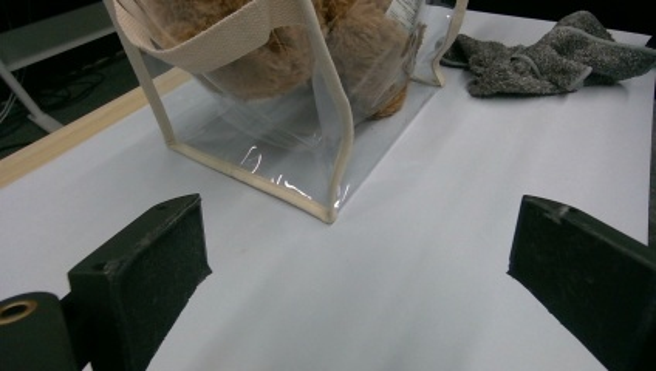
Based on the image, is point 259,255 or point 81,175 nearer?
point 259,255

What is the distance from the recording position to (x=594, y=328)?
66 mm

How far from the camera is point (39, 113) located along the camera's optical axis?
5.095 ft

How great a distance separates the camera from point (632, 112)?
13.91 inches

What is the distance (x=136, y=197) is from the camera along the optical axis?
1.017ft

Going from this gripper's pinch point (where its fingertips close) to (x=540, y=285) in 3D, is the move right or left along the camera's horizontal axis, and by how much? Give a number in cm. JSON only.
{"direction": "right", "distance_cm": 4.0}

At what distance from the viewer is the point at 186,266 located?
0.278 feet

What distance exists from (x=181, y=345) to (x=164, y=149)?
214mm

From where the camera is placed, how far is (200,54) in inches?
7.40

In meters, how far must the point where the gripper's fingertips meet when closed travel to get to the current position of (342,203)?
0.179

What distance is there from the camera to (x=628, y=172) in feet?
0.971

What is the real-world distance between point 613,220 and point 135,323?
0.329 metres

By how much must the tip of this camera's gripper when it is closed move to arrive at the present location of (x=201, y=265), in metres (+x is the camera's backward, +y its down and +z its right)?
(0.020, 0.015, -0.045)

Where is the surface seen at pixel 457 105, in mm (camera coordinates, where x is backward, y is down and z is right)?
(-379, -91, 146)

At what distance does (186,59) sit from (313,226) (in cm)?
15.2

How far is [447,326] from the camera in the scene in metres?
0.216

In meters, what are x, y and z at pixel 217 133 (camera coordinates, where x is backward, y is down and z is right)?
(-0.368, -0.057, -0.122)

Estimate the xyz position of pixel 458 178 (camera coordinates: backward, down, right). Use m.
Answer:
(-0.304, -0.007, 0.118)

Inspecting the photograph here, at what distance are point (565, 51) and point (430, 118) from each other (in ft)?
0.558

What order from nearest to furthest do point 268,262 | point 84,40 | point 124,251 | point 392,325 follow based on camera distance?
point 124,251 → point 392,325 → point 268,262 → point 84,40

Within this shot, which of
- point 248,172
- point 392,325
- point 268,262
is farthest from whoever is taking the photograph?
point 248,172

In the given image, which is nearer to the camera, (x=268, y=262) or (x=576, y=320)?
(x=576, y=320)

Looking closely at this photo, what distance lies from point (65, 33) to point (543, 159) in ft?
7.493

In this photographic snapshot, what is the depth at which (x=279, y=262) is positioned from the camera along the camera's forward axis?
0.837 ft

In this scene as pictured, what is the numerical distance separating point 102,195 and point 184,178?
0.076m

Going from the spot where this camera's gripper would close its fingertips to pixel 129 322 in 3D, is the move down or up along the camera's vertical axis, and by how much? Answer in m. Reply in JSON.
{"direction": "down", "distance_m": 0.018}

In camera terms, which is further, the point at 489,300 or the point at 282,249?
the point at 282,249
